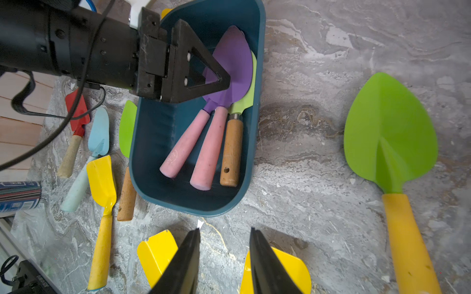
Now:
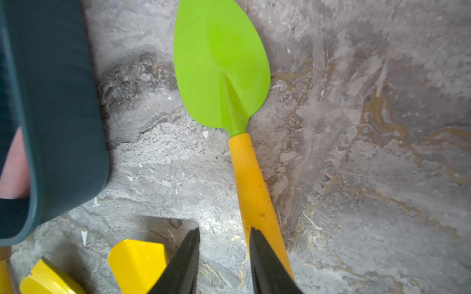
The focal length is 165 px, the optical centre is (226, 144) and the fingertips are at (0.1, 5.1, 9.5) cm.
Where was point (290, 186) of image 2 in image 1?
[435, 250]
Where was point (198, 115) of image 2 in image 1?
[354, 165]
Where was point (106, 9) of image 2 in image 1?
[281, 67]
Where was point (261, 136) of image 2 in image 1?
[411, 199]
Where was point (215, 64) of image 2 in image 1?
[381, 133]
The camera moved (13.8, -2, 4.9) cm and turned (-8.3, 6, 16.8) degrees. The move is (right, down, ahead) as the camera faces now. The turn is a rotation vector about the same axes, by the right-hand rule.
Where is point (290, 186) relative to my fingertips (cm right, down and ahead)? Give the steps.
In image 1: (435, 250)
Lens distortion: small
Corrected for the turn = (435, 250) rotated by (8.3, -6, -16.8) degrees = (401, 159)
Parallax in x = 401 − 290 = 111 px
Pixels from centre = 401 − 226 = 175 px
Depth = (focal length × move right − pixels from centre × move ahead) / parallax = (165 × 13.8 − 175 × 4.9) / 111 = (2277 − 857.5) / 111 = 1419.5 / 111 = 12.8 cm
Right of the camera ≈ 5.0 cm
Down from the camera ≈ 3.0 cm
Offset = (right, down, depth) − fingertips = (5.0, 3.0, 12.8) − (0.1, 5.1, 9.5) = (4.9, -2.1, 3.3) cm
Between the fingers? no
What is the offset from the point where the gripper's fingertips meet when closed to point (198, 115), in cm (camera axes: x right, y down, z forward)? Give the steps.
In image 1: (354, 165)
Lens distortion: small
Corrected for the turn = (354, 165) rotated by (8.3, -6, -16.8) degrees = (327, 108)
Parallax in x = 327 − 198 = 129 px
Pixels from centre = 327 − 226 = 101 px
Depth = (focal length × move right − pixels from centre × move ahead) / parallax = (165 × 13.8 − 101 × 4.9) / 129 = (2277 − 494.9) / 129 = 1782.1 / 129 = 13.8 cm
Right of the camera = (x − centre x) × depth / focal length = (198 − 226) × 13.8 / 165 = -2.3 cm
Down from the camera = (y − centre y) × depth / focal length = (115 − 144) × 13.8 / 165 = -2.4 cm
Offset = (right, down, depth) − fingertips = (-2.3, -2.4, 13.8) − (0.1, 5.1, 9.5) = (-2.4, -7.5, 4.3) cm
Between the fingers? no
